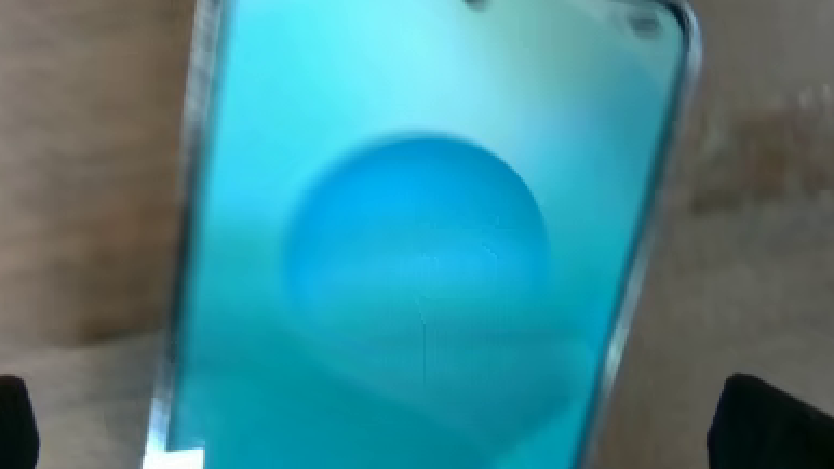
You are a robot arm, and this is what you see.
If I wanted my jaws lined up with the phone seen at (x=437, y=91), how far would I slide sideways?
Answer:
Measured left/right from the fingertips, the phone seen at (x=437, y=91) sits 0.010 m to the right.
how far ahead along the gripper direction is the phone seen at (x=437, y=91)
Answer:
Measured along the approach axis, the fingertips are short of the phone seen at (x=437, y=91) by 0.031 m.
